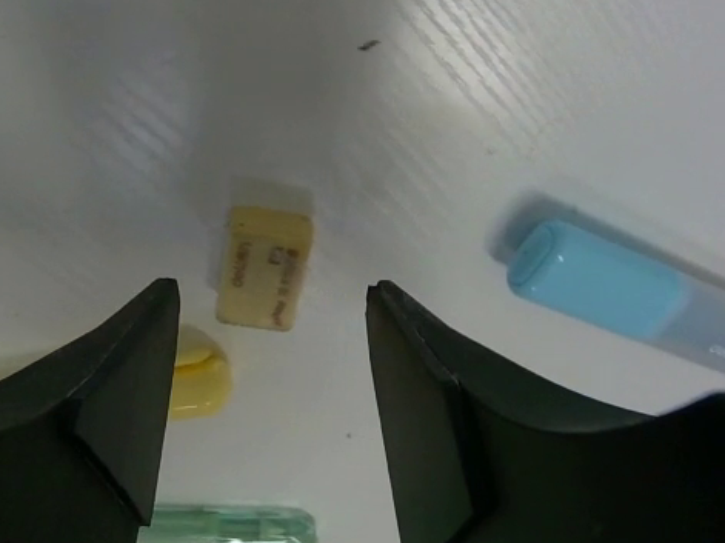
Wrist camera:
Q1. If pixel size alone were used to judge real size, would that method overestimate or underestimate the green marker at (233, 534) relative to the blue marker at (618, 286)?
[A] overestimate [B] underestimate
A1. B

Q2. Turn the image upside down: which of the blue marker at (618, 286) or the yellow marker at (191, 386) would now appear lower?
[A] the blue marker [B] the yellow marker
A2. A

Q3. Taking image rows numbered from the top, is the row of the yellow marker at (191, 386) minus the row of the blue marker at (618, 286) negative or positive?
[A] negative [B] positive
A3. B

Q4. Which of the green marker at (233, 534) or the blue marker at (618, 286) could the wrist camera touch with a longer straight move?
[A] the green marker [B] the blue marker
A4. A

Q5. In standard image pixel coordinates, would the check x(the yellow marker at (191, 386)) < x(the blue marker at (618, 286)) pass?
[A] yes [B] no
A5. A

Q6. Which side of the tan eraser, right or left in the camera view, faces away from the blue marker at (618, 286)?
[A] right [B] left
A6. B

